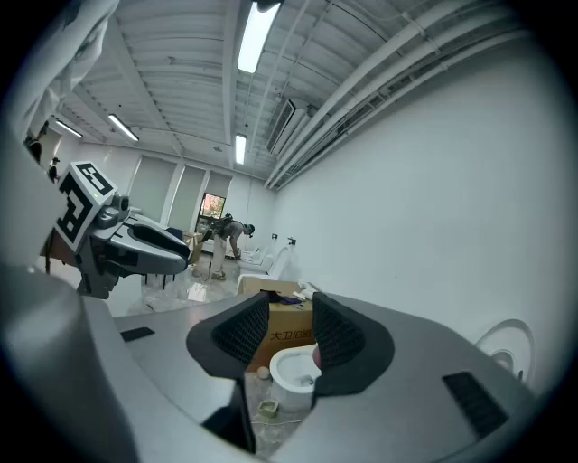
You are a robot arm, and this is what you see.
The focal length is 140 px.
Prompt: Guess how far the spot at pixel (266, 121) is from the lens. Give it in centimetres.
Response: 190 cm

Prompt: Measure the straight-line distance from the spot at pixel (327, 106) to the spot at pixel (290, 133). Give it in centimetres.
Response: 83 cm

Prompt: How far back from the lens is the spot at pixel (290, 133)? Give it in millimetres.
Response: 1831 mm

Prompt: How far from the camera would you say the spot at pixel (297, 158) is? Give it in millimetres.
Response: 2238 mm

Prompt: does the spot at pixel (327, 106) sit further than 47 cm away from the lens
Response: yes

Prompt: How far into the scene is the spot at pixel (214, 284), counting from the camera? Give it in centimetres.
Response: 216 cm

